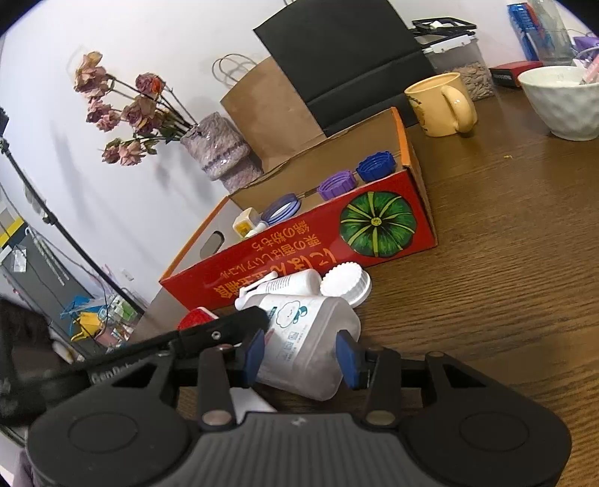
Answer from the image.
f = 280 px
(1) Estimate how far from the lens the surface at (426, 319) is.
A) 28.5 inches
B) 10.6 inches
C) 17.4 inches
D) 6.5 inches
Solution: D
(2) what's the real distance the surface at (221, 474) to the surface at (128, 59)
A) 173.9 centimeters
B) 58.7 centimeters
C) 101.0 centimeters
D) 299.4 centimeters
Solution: C
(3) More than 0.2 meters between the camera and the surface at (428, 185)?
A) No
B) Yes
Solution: B
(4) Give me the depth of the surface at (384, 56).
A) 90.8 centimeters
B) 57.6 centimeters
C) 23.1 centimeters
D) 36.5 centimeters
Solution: D
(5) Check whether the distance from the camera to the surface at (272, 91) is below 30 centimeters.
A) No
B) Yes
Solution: A
